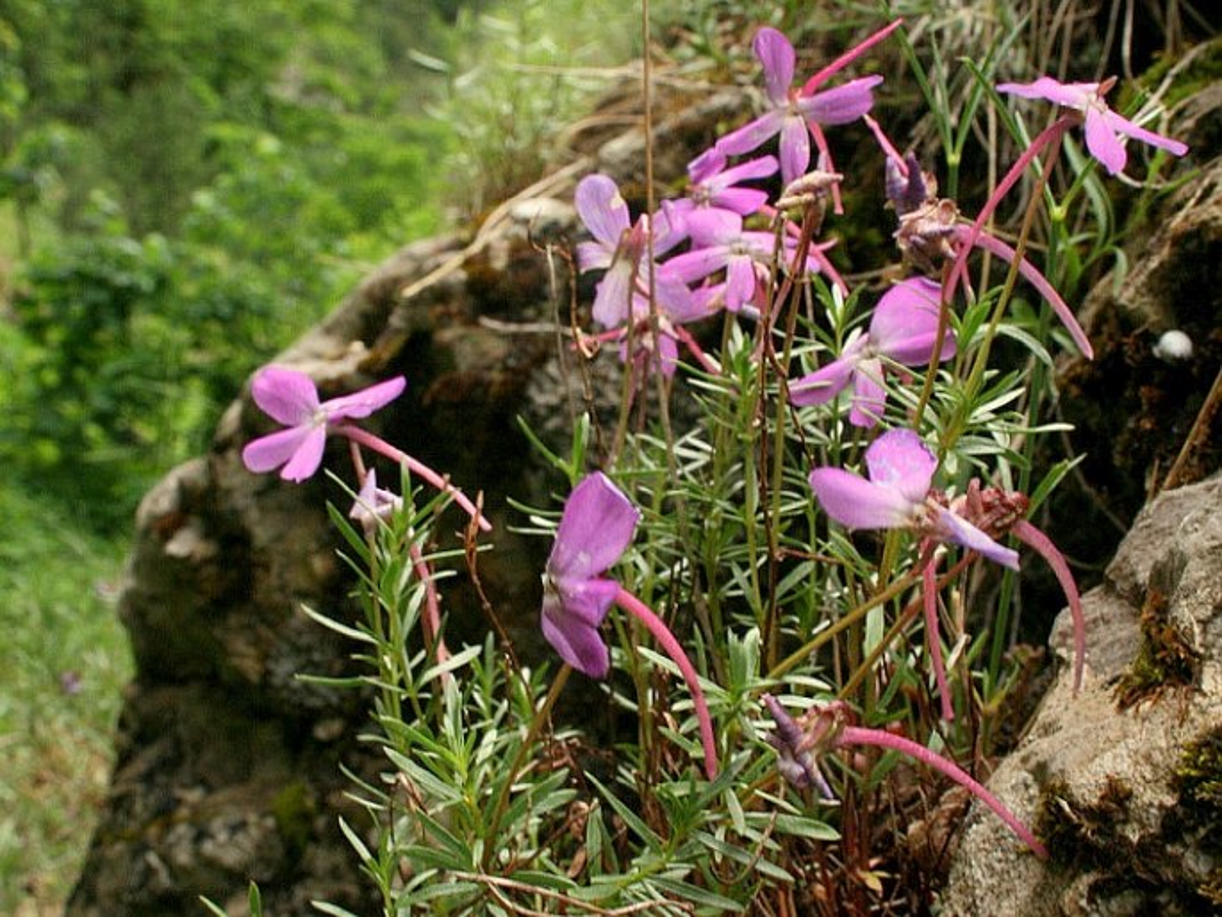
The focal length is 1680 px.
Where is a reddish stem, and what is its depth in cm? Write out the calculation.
Position in the image: (946, 771)
Endpoints: (846, 726), (1046, 848)
Span in pixels = sqrt((1046 - 846)**2 + (848 - 726)**2) = 234 px
Real span ~ 3.1 cm
Distance from the camera = focal length * real span / span in pixels = 1680 * 3.1 / 234 = 22.3 cm
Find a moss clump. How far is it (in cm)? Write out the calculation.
Position in the image: (1156, 657)
Endpoints: (1144, 700), (1165, 596)
Span in pixels = sqrt((1165 - 1144)**2 + (700 - 596)**2) = 106 px
Real span ~ 1.6 cm
Distance from the camera = focal length * real span / span in pixels = 1680 * 1.6 / 106 = 25.4 cm
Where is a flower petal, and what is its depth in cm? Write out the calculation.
Position in the image: (593, 530)
Endpoints: (566, 580), (614, 486)
Span in pixels = sqrt((614 - 566)**2 + (580 - 486)**2) = 106 px
Real span ~ 1.3 cm
Distance from the camera = focal length * real span / span in pixels = 1680 * 1.3 / 106 = 20.6 cm
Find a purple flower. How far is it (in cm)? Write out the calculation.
Position in the image: (899, 496)
Endpoints: (817, 468), (1017, 553)
Span in pixels = sqrt((1017 - 817)**2 + (553 - 468)**2) = 217 px
Real span ~ 2.7 cm
Distance from the camera = focal length * real span / span in pixels = 1680 * 2.7 / 217 = 20.9 cm
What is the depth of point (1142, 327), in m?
0.339
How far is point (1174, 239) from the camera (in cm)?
33.5
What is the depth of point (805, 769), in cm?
21.2
